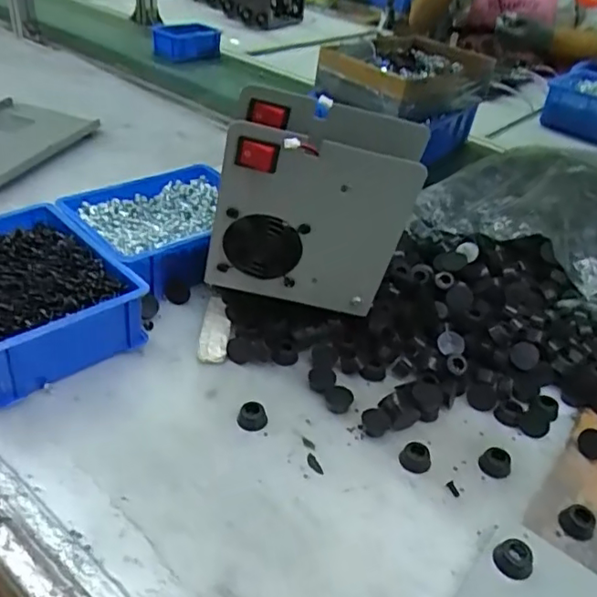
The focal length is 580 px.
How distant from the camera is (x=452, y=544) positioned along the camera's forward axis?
40.5 centimetres

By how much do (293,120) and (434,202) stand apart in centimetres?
29.0

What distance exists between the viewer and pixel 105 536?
388 mm

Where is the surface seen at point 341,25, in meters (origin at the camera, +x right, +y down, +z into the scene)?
(0.142, -0.896, 1.905)

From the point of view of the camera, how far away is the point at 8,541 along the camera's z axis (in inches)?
14.77

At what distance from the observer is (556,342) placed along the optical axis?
0.551 metres

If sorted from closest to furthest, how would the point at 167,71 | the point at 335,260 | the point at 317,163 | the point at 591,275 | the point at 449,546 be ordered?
1. the point at 449,546
2. the point at 317,163
3. the point at 335,260
4. the point at 591,275
5. the point at 167,71

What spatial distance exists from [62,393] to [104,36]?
0.933 metres

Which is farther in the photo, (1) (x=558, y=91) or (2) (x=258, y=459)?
(1) (x=558, y=91)

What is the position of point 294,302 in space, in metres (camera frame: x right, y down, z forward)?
(-0.004, 0.004, 0.541)

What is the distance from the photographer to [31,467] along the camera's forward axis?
42.2cm

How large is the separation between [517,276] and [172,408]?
374 millimetres

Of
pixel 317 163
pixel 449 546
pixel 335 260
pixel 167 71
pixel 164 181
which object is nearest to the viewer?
pixel 449 546

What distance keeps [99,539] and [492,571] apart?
0.852ft

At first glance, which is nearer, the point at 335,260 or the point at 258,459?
the point at 258,459

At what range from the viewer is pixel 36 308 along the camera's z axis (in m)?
0.475

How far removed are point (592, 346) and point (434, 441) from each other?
0.665 feet

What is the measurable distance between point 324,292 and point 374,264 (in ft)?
0.175

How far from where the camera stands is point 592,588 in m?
0.375

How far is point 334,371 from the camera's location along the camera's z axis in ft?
1.750

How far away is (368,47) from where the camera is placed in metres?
0.936

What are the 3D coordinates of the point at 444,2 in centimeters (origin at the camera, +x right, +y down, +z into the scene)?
(41.7, -84.7, 166.2)

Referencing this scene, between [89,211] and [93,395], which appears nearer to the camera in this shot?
[93,395]
